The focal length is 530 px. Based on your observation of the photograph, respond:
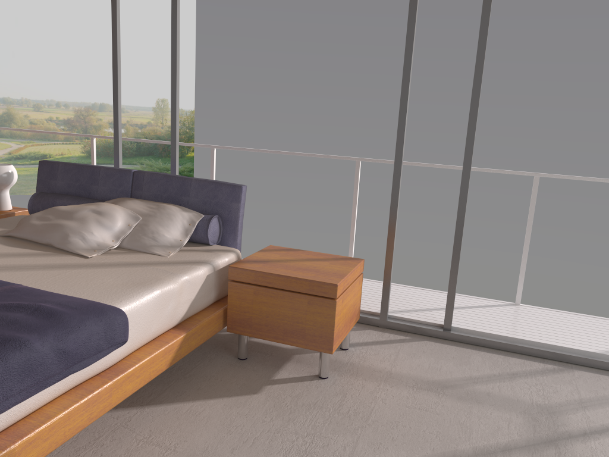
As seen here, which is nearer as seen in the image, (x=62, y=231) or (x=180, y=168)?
(x=62, y=231)

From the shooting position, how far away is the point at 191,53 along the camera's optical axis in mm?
22896

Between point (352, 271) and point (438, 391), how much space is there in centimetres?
78

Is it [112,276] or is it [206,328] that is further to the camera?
[206,328]

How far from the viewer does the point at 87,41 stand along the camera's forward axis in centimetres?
2078

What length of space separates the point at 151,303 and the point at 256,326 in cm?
68

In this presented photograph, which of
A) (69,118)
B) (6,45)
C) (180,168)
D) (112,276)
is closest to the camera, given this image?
(112,276)

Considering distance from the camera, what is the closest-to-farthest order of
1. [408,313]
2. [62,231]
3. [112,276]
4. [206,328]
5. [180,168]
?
[112,276], [206,328], [62,231], [408,313], [180,168]

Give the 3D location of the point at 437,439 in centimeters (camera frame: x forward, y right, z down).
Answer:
(239, 60, 95)

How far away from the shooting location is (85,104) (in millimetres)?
21229

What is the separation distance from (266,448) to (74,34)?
21950 millimetres

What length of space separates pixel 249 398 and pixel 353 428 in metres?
0.55

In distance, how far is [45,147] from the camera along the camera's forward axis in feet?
68.3

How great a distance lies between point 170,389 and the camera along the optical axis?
2673 mm

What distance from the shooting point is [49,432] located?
6.02 ft

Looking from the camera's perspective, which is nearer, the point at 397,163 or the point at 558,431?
the point at 558,431

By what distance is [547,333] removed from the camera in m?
3.50

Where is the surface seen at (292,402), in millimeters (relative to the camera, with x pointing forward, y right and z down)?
(2619, -61, 864)

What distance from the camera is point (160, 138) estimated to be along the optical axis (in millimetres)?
23001

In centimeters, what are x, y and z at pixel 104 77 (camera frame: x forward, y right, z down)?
(2135, -810, -613)

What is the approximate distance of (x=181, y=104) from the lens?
23.1m

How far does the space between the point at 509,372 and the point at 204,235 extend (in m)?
1.98

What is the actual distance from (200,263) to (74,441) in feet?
3.44
